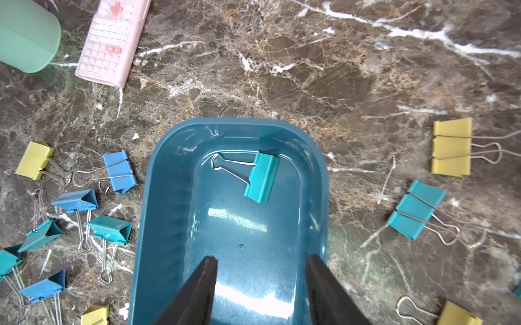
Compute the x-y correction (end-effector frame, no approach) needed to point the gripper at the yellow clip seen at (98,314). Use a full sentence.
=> The planar move that aligns the end effector with the yellow clip seen at (98,314) is 20.3 centimeters left and 17.5 centimeters down.
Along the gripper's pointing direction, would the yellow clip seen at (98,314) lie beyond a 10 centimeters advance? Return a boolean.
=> False
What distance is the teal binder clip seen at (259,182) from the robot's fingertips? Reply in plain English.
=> Distance from the fingertips to the teal binder clip seen at (259,182): 11.3 centimeters.
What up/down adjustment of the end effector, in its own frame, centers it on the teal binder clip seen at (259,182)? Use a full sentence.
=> The up/down offset of the teal binder clip seen at (259,182) from the tool axis, in the gripper's frame, is 2.1 centimeters down.
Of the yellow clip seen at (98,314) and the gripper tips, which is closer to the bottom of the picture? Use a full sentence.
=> The yellow clip seen at (98,314) is nearer the bottom of the picture than the gripper tips.
